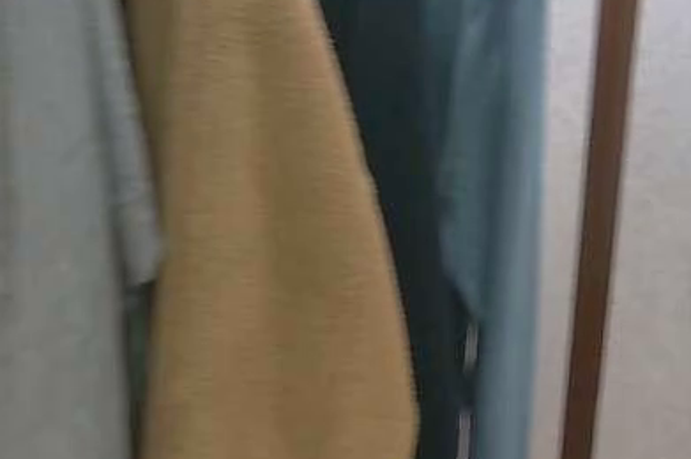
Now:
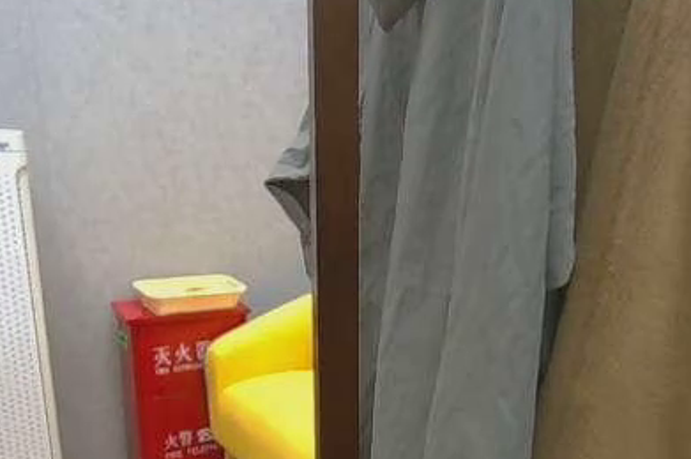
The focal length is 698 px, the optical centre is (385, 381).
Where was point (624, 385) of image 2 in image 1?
[225, 378]
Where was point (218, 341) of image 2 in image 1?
out of view
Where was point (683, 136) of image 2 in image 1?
[246, 123]
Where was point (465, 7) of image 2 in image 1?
out of view
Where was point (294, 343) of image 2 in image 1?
out of view
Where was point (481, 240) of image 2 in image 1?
[32, 237]
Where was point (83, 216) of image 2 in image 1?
out of view
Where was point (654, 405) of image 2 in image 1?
[261, 394]
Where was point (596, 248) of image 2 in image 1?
[175, 239]
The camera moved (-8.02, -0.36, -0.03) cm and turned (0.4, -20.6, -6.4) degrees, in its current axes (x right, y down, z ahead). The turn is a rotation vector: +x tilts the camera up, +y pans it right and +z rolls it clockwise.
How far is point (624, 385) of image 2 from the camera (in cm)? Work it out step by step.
Same point in image 1: (225, 378)
Lens distortion: small
Corrected for the turn = (225, 378) rotated by (-0.4, 20.6, 6.4) degrees = (480, 379)
Shift in x = 480 - 624 = -144 px
Pixels from centre = 480 - 385 = 95 px
Depth = (focal length * move right - pixels from centre * move ahead) / shift = (698 * (-8.02) - 95 * (-0.03)) / (-144) = (-5597.96 - (-2.85)) / (-144) = -5595.11 / (-144) = 38.9 cm
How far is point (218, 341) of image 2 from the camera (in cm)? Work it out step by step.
Same point in image 1: out of view, so can't triangulate
Estimated depth ≈ 186.0 cm
